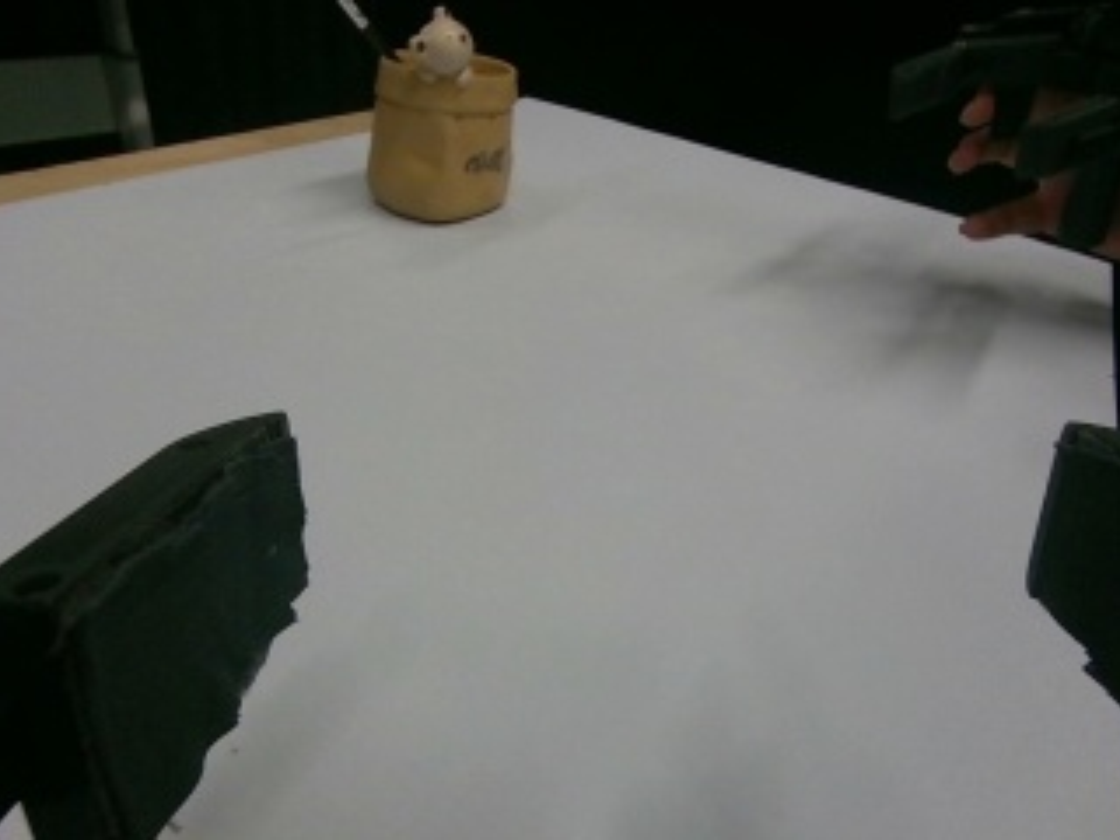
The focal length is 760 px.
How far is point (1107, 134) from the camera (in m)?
0.307
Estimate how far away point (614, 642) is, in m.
0.203
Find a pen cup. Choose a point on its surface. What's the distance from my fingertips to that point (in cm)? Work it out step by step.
Where the fingertips would meet: pixel (659, 471), depth ~ 11.4 cm
Pen cup: pixel (442, 120), depth ~ 39.5 cm
Ahead = object depth - fingertip depth = 39.5 - 11.4 = 28.1 cm
Right of the fingertips ~ -8.9 cm
Down from the fingertips ~ -16.4 cm
Straight-line distance = sqrt(ahead**2 + right**2 + down**2) = sqrt(28.1**2 + (-8.9)**2 + (-16.4)**2) = 33.7 cm
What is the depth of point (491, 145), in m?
0.423
